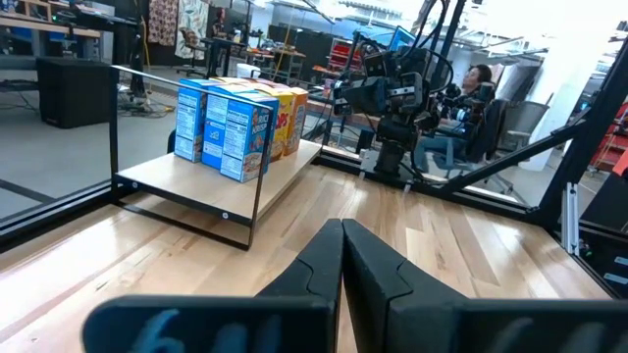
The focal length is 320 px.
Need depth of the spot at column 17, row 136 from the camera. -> 235.5 cm
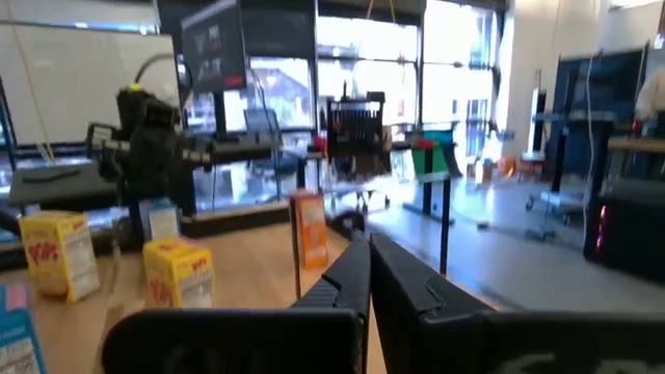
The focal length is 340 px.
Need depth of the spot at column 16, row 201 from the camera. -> 82.2 cm
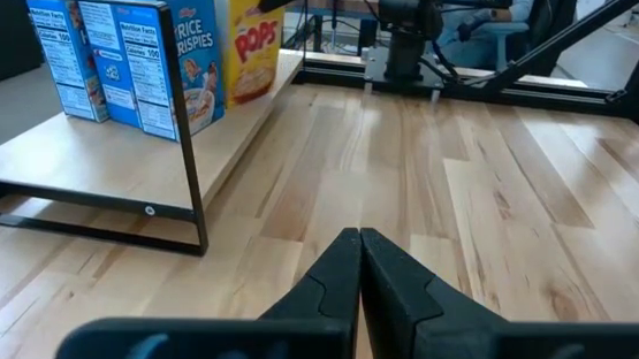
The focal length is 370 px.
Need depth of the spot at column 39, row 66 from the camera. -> 283.6 cm
